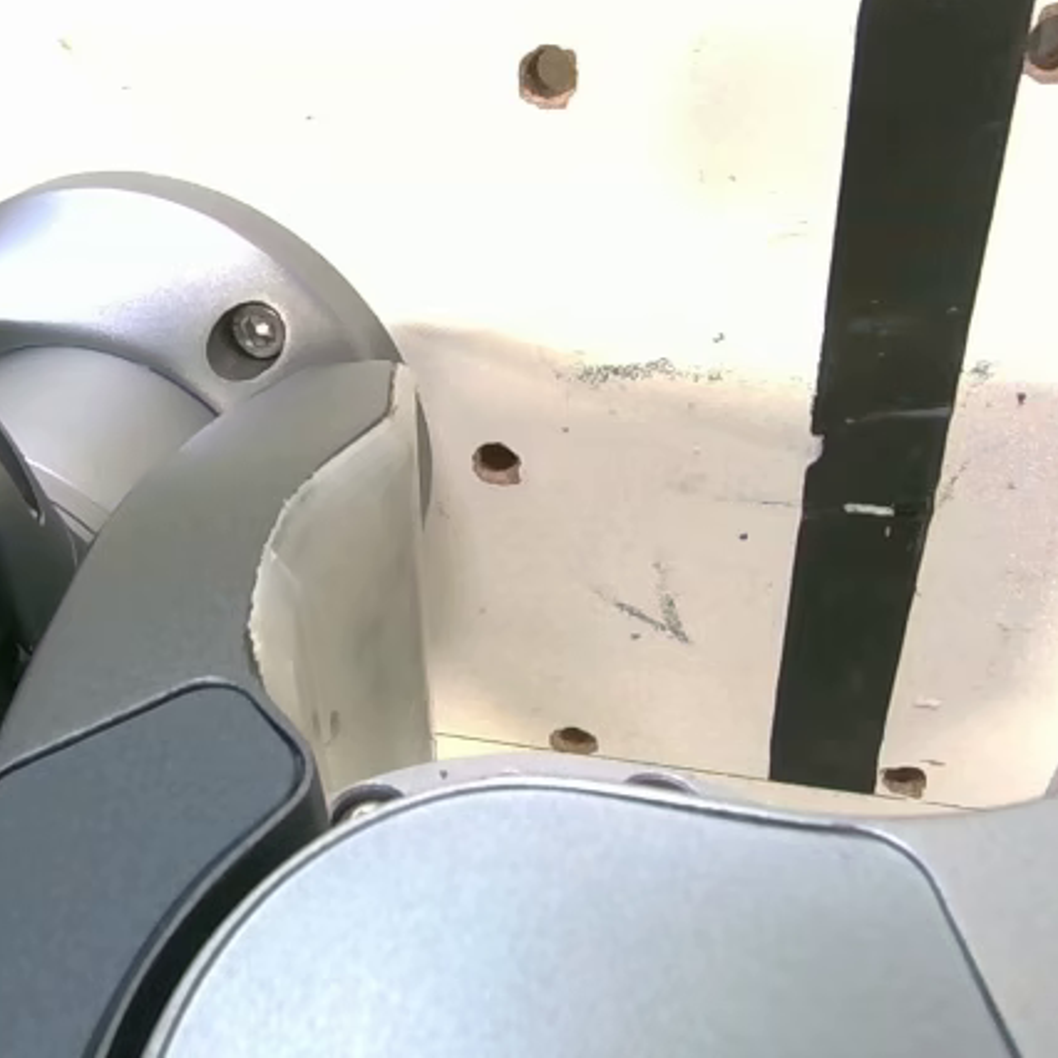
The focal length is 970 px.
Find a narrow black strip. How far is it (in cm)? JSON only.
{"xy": [907, 363], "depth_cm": 14.6}
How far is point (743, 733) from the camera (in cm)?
19.4
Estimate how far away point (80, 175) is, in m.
0.164
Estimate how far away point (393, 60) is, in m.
0.143
